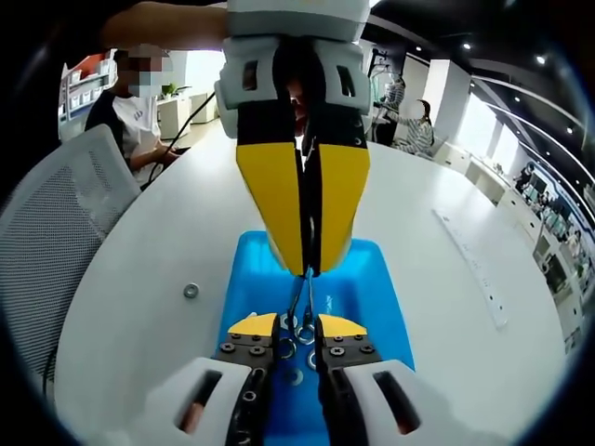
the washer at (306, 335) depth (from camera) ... 0.145 meters
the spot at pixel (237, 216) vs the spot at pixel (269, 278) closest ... the spot at pixel (269, 278)
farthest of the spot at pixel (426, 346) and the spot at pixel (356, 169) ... the spot at pixel (426, 346)
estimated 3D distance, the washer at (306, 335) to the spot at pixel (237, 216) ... 0.173 meters
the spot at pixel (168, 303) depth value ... 0.144 meters
